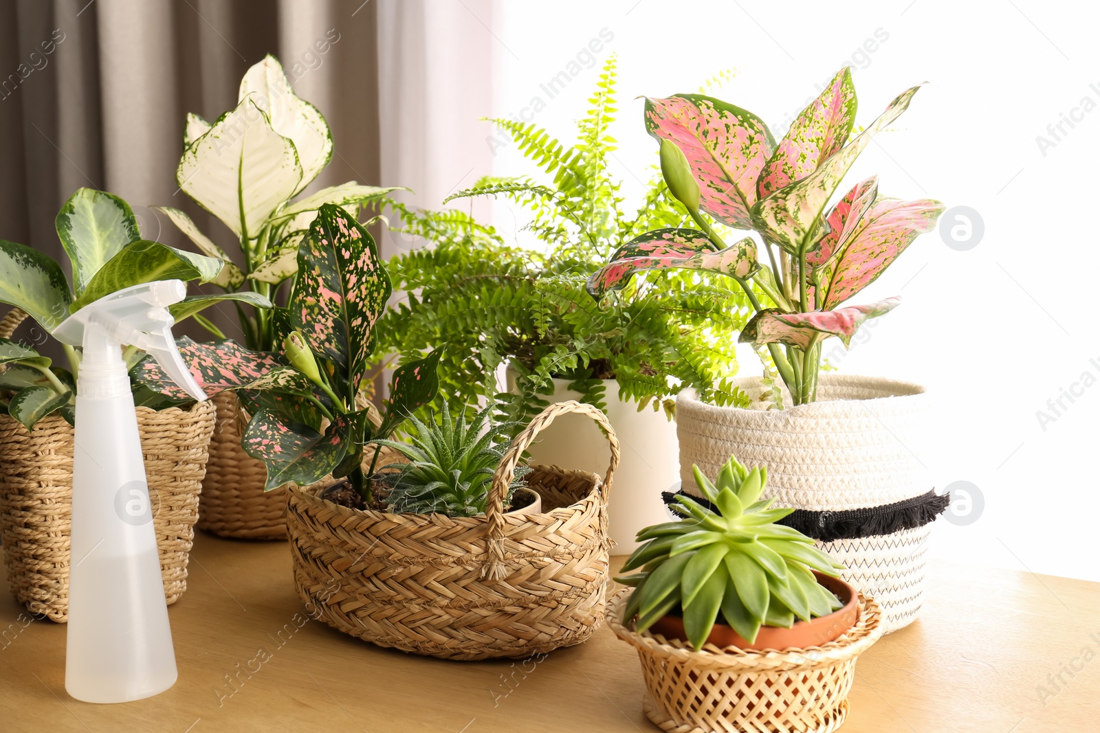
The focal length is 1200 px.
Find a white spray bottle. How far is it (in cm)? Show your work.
Location: (115, 505)
Edges: (113, 699), (122, 290)
Apparent size = √((122 − 113)² + (699 − 290)²) = 409 px
Physical size ≈ 26.5 cm
Depth = focal length × physical size ÷ apparent size = 1200 × 26.5 ÷ 409 = 77.8 cm
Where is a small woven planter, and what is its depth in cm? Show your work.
Location: (462, 562)
Edges: (297, 586), (608, 546)
Apparent size = √((608 − 297)² + (586 − 546)²) = 314 px
Physical size ≈ 21.3 cm
Depth = focal length × physical size ÷ apparent size = 1200 × 21.3 ÷ 314 = 81.4 cm
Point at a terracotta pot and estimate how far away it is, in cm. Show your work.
Location: (779, 633)
Edges: (654, 633), (858, 613)
Apparent size = √((858 − 654)² + (633 − 613)²) = 205 px
Physical size ≈ 12.0 cm
Depth = focal length × physical size ÷ apparent size = 1200 × 12.0 ÷ 205 = 70.2 cm
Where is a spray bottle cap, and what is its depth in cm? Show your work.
Location: (133, 328)
Edges: (73, 313), (205, 392)
Apparent size = √((205 − 73)² + (392 − 313)²) = 154 px
Physical size ≈ 9.8 cm
Depth = focal length × physical size ÷ apparent size = 1200 × 9.8 ÷ 154 = 76.4 cm
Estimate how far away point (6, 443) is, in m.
0.85
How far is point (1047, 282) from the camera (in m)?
1.04
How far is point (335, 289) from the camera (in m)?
0.89
